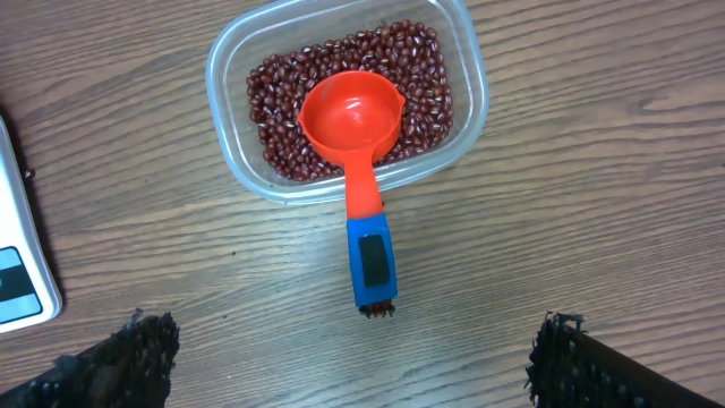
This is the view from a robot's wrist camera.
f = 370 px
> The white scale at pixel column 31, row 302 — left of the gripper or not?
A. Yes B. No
A. Yes
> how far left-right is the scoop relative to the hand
left: 0.7 centimeters
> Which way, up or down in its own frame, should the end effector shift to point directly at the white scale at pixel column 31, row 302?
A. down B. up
A. down
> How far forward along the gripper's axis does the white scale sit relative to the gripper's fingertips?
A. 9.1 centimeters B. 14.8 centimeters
B. 14.8 centimeters
